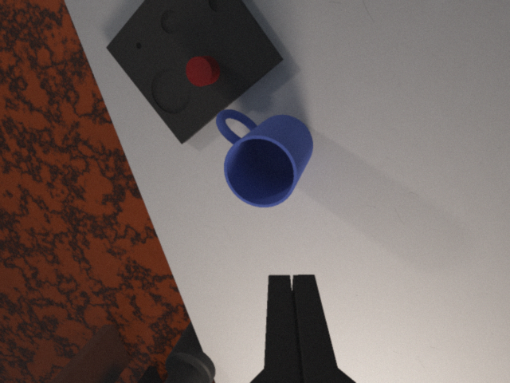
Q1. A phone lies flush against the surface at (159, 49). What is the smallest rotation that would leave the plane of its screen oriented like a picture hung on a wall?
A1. Approx. 90°.

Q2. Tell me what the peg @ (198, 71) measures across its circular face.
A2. Approx. 3.1 centimeters.

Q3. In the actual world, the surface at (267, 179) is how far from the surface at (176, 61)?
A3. Approx. 17.3 centimeters.

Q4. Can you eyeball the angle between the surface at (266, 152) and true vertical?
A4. Approx. 90°.

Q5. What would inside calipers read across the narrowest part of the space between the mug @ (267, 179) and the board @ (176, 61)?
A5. Approx. 2.1 centimeters.

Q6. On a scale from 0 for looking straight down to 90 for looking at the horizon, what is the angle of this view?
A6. Approx. 29°.

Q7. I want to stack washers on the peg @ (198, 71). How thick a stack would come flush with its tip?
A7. Approx. 2.3 centimeters.

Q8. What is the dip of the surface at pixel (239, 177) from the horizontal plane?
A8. Approx. 90°.

